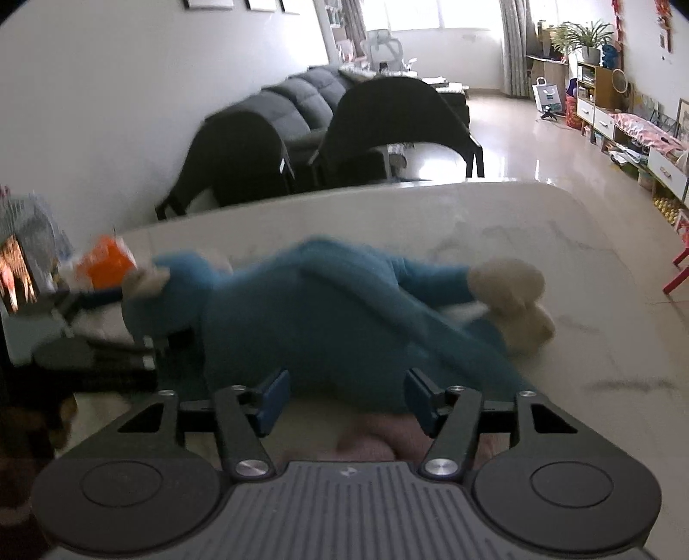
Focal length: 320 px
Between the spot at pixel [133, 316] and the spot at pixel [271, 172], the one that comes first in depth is the spot at pixel [133, 316].
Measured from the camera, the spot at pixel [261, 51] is 1.652 metres away.
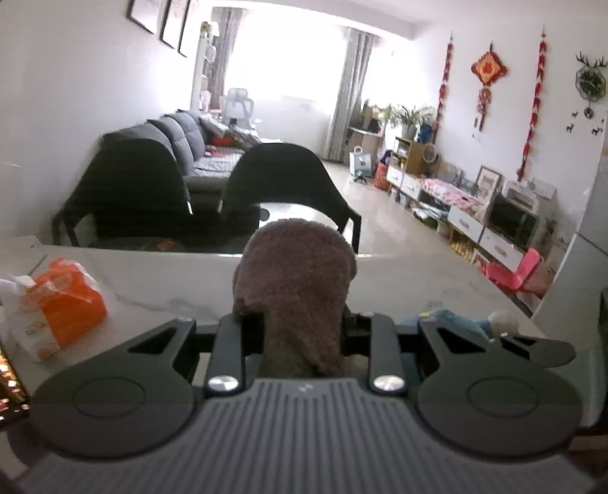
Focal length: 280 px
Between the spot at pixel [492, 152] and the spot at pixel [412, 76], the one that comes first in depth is the spot at pixel [492, 152].
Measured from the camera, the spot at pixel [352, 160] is 4.146 metres away.
